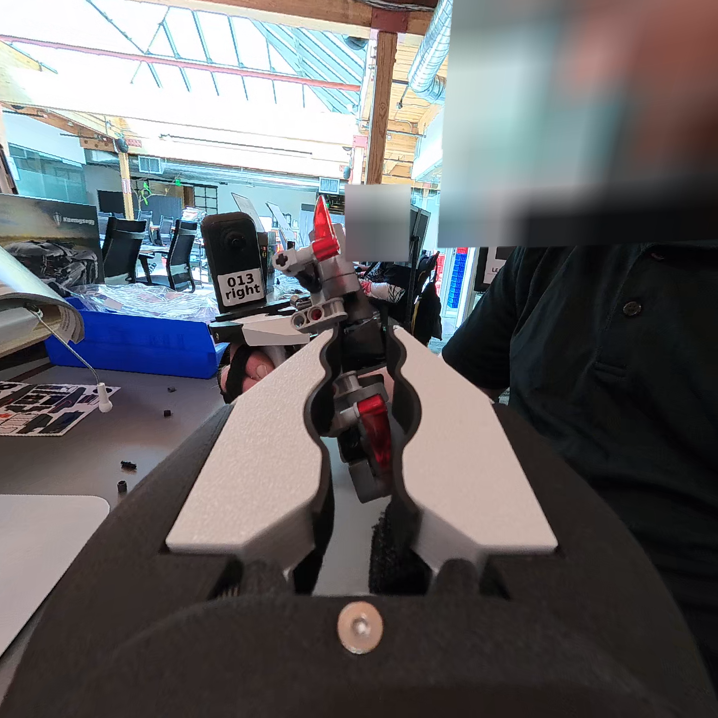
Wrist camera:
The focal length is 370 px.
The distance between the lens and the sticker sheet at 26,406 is 49.0 centimeters.
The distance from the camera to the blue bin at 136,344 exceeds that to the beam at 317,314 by 45.8 centimeters.
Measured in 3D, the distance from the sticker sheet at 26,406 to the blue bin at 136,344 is 16.4 centimeters.
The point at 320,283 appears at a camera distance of 14.8 centimeters.
